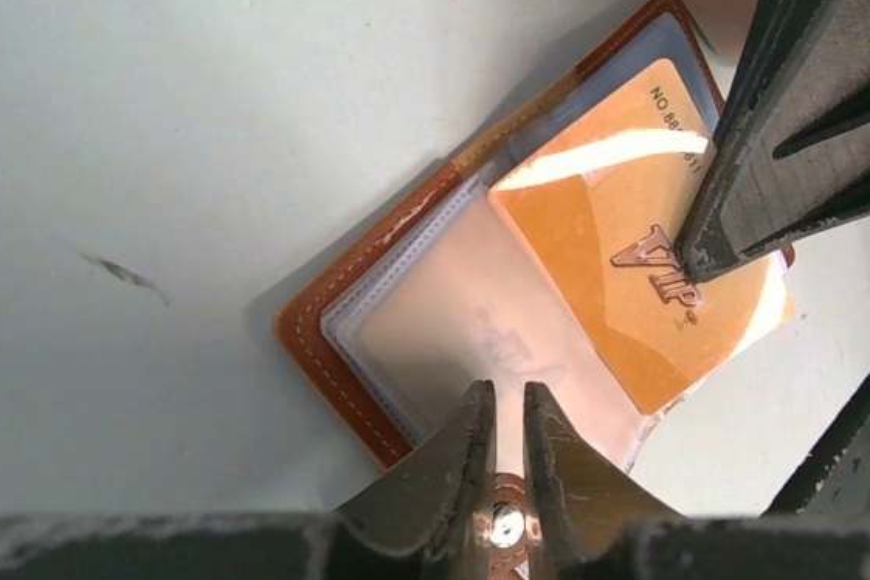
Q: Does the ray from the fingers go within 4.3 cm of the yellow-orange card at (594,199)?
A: Yes.
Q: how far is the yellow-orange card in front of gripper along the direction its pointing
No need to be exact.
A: About 5 cm.
